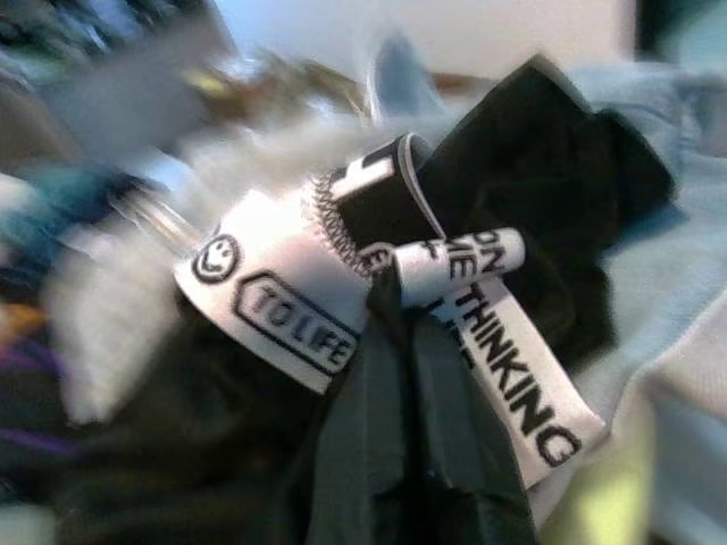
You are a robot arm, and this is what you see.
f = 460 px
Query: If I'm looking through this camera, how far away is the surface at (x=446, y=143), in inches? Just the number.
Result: 4.9
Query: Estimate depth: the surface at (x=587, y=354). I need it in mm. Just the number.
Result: 108
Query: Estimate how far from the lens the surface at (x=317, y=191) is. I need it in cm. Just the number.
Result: 10.9
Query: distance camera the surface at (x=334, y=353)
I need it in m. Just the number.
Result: 0.104
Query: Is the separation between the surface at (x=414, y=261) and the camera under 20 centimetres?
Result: Yes.
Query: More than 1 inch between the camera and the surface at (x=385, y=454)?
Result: Yes.
